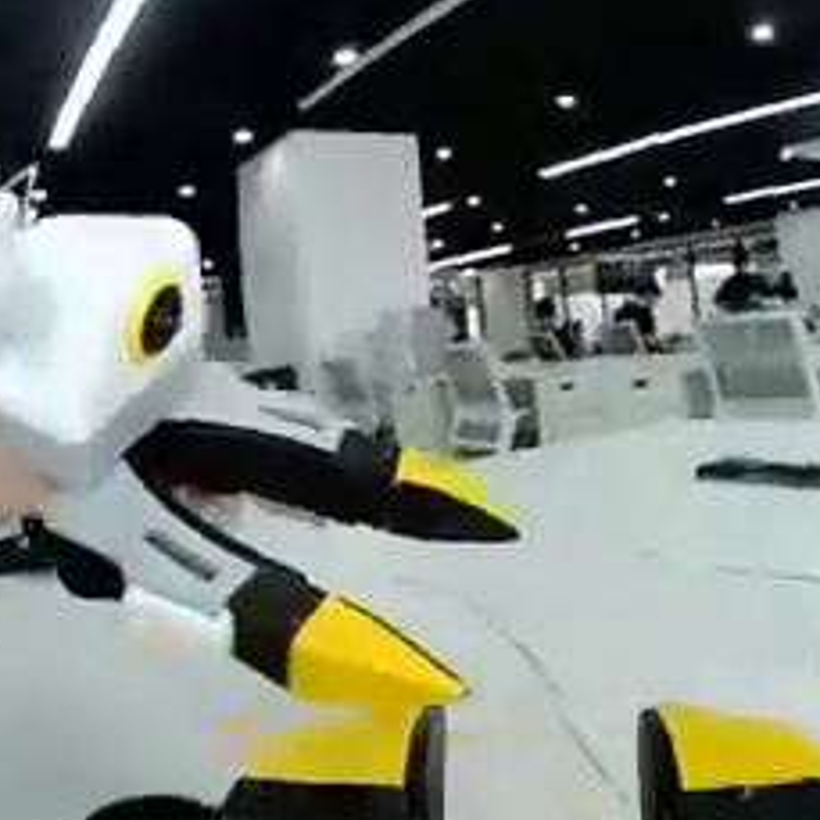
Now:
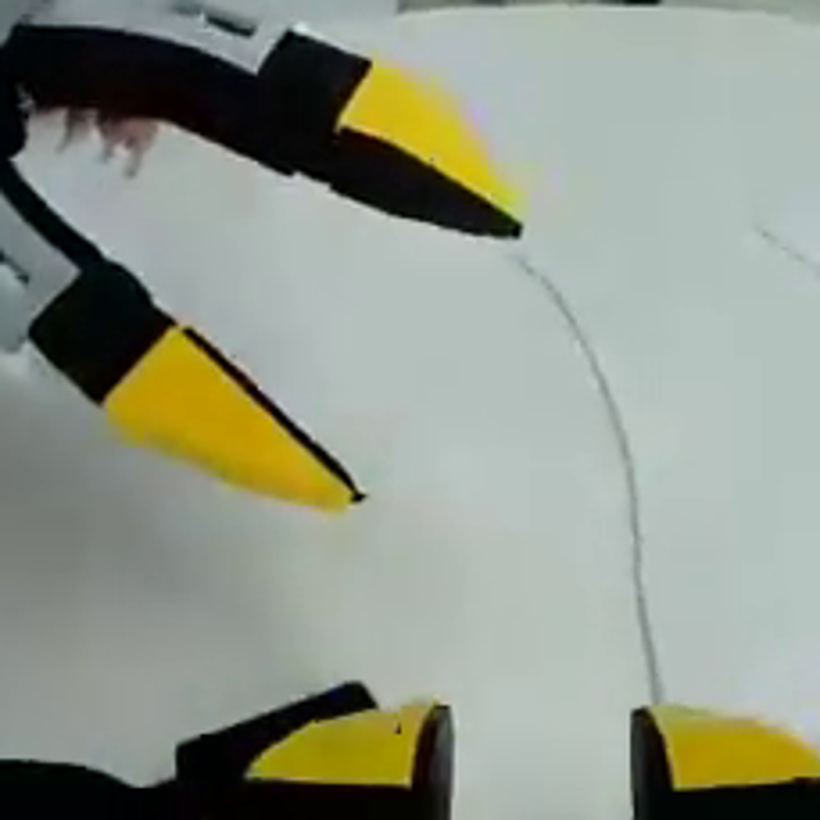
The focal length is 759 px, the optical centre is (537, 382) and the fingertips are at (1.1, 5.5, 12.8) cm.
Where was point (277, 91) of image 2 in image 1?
[349, 462]
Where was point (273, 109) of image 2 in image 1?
[347, 474]
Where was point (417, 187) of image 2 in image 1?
[449, 516]
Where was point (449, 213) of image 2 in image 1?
[470, 530]
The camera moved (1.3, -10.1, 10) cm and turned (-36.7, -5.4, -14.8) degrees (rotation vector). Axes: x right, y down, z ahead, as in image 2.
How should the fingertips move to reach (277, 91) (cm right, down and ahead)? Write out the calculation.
In image 1: (349, 462)
Lens distortion: too large to triangulate
Depth ≈ 14.6 cm
Right of the camera ≈ -5.5 cm
Down from the camera ≈ -6.2 cm
Offset = (right, down, depth) - fingertips = (-5.5, -6.2, 14.6) - (1.1, 5.5, 12.8) = (-6.6, -11.7, 1.8) cm
Would the fingertips close on that exact spot? no
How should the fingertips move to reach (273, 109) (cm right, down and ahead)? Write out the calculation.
In image 1: (347, 474)
Lens distortion: too large to triangulate
Depth ≈ 14.6 cm
Right of the camera ≈ -5.6 cm
Down from the camera ≈ -5.8 cm
Offset = (right, down, depth) - fingertips = (-5.6, -5.8, 14.6) - (1.1, 5.5, 12.8) = (-6.7, -11.3, 1.8) cm
Would the fingertips close on that exact spot? no
